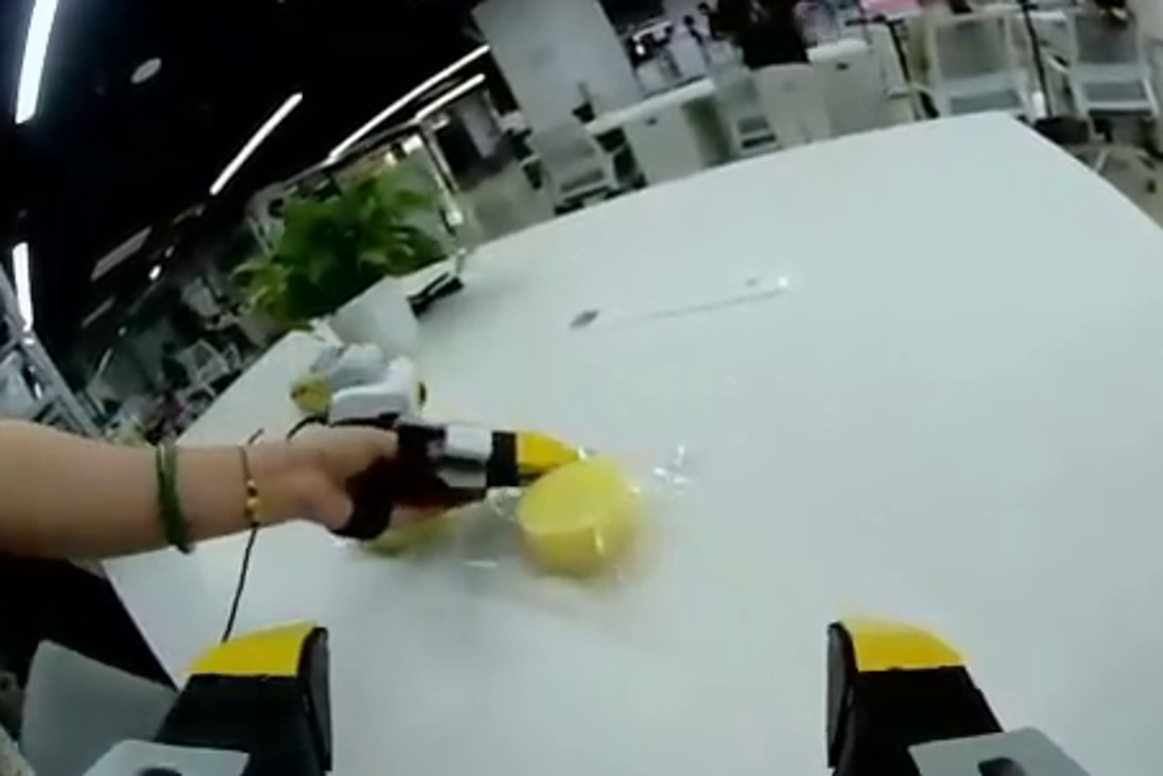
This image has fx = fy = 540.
Scanning the photo bottom row first and moving up, which gets encountered earlier, the plant or the yellow silicone block at pixel [580, 513]?

The yellow silicone block.

Wedging a spacer between the plant and the yellow silicone block at pixel [580, 513], should it be placed just left or right of the plant in the image?

Right.

If I push the plant from its left side, will it move away from the centre or toward the centre of the photo?

Toward the centre.

If a banner gradually covered the image from the top down, which of the yellow silicone block at pixel [580, 513] or the plant would be hidden first?

The plant.

Moving the plant and the yellow silicone block at pixel [580, 513] only sideways so that one eclipses the other as seen from the camera, which does the eclipsing, the plant or the yellow silicone block at pixel [580, 513]?

The yellow silicone block.

Relative to the yellow silicone block at pixel [580, 513], does the plant belong to the background or the foreground of the shot?

The background.

